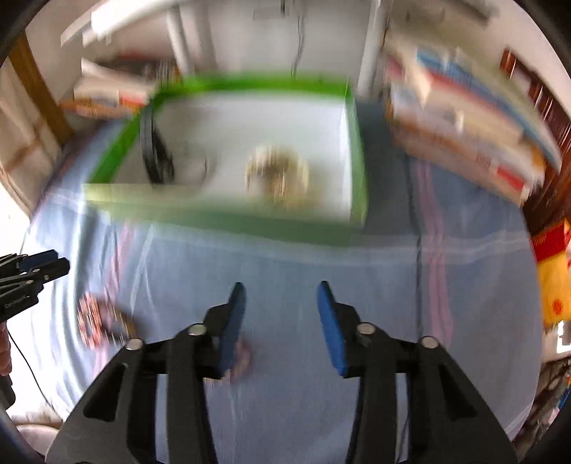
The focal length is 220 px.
(1) How far is pixel (178, 60) located from the green box at pixel (228, 217)? Tell me briefly. If it isn't there, say "not visible".
Solution: Roughly 37.4 cm.
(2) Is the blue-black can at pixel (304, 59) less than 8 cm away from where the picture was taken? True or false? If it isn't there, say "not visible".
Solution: not visible
